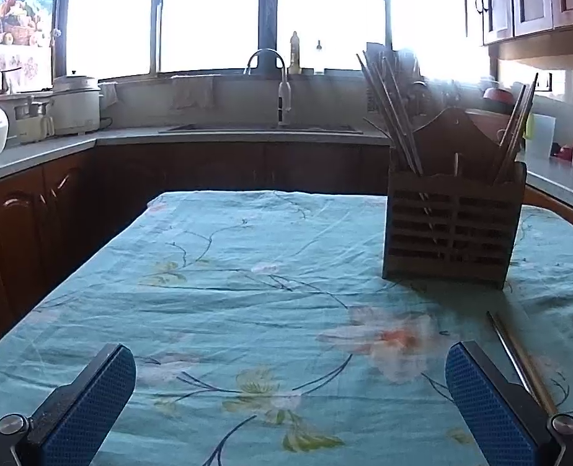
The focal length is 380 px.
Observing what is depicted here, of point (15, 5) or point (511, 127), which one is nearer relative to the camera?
point (511, 127)

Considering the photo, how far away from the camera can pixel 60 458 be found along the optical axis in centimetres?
6.1

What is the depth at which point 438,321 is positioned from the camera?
12.52 inches

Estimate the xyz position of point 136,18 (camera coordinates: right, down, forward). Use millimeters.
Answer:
(-888, -1274, 1893)

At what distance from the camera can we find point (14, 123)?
4.679 feet

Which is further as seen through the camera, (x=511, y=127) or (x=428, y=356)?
(x=511, y=127)

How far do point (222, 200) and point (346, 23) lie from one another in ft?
5.522

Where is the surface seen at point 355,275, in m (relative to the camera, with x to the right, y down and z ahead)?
(0.074, 0.045, 0.408)

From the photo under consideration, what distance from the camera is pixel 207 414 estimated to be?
21.6 cm

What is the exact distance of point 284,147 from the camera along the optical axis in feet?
4.550

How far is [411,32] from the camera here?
1858 mm

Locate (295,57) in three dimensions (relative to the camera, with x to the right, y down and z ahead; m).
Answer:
(0.044, -0.875, 1.773)

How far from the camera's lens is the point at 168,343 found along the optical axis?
28.4 cm

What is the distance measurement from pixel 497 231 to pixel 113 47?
232.4cm

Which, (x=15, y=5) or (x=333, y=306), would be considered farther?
(x=15, y=5)

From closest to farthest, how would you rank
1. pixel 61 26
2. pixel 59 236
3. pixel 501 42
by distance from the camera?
1. pixel 59 236
2. pixel 501 42
3. pixel 61 26

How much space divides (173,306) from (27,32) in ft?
7.287

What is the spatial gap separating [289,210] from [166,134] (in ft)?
3.148

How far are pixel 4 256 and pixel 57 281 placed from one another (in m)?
0.299

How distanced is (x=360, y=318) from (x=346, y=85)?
1.677 m

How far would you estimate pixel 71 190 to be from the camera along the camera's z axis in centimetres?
126.5

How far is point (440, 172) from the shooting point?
1.317ft

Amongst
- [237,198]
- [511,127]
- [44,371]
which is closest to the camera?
[44,371]
